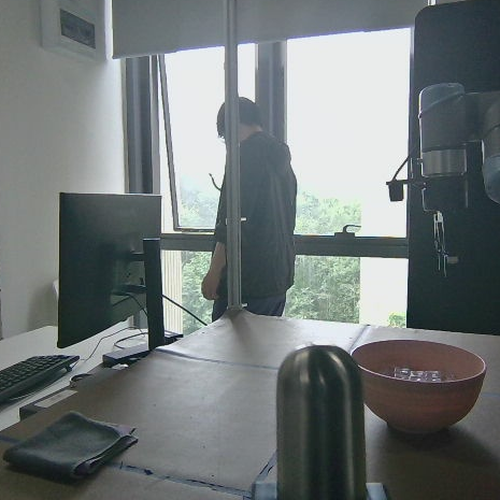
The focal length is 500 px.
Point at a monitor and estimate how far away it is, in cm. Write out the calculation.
Position in the image: (109, 265)
Endpoints: (111, 194), (111, 326)
Size in the image = 326 - 194 = 132 px
Physical size ≈ 31.7 cm
Distance = focal length · physical size / size in the image = 500 · 31.7 / 132 = 120.1 cm
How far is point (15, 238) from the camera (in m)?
2.320
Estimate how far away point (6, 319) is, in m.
2.280
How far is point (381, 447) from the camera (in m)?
0.679
